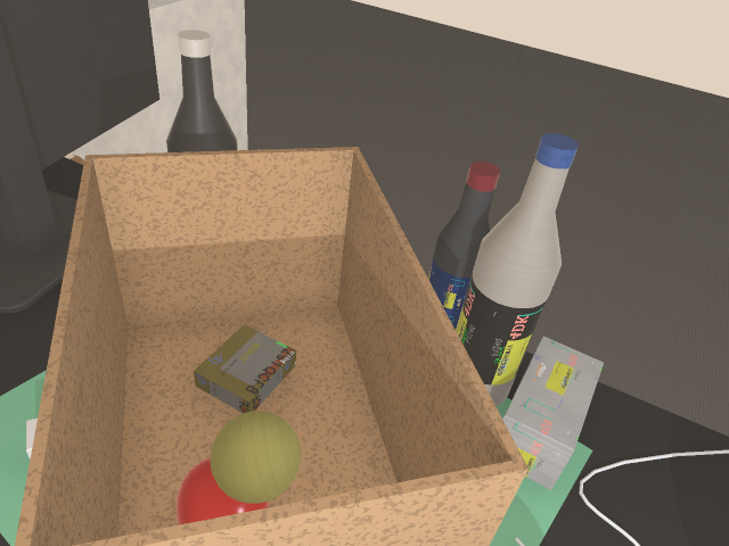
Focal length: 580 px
| deeper object, the bottle at (516, 272) vs the ball at (255, 456) | the bottle |
| the box at (551, 408) depth estimate | 22.0 inches |
| d(the box at (551, 408), the bottle at (516, 272)) | 5.7 inches |
| dist point (160, 488) to the ball at (255, 456) | 6.7 inches |
| estimated depth of point (308, 320) | 27.9 inches |
